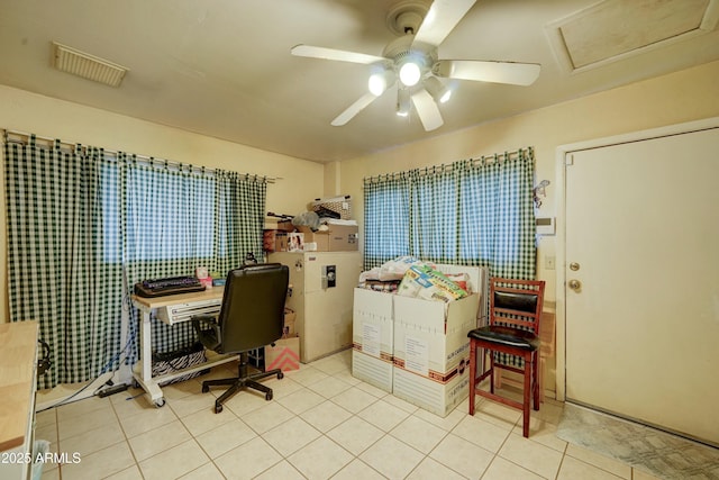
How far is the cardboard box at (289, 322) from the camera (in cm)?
305.1
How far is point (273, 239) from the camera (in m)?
3.449
